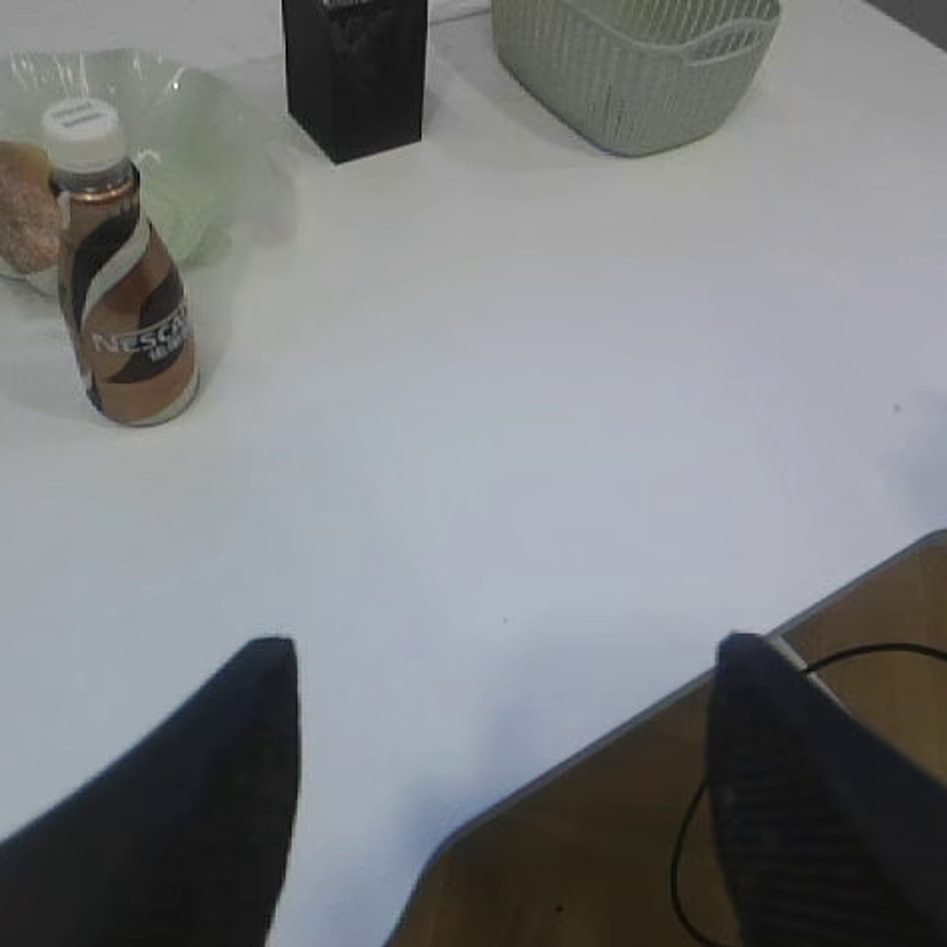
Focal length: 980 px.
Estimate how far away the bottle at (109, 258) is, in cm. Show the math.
Physical span ~ 16.2 cm
Opposite edges: (62, 100), (159, 422)
Span in the image = sqrt((159 - 62)**2 + (422 - 100)**2) = 336 px
Depth = focal length * physical span / span in the image = 980 * 16.2 / 336 = 47.2 cm
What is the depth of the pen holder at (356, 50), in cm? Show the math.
Physical span ~ 9.6 cm
Opposite edges: (286, 81), (422, 81)
Span in the image = 422 - 286 = 136 px
Depth = focal length * physical span / span in the image = 980 * 9.6 / 136 = 69.2 cm
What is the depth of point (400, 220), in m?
0.649
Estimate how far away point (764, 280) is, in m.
0.647
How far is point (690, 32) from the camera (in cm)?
79.3
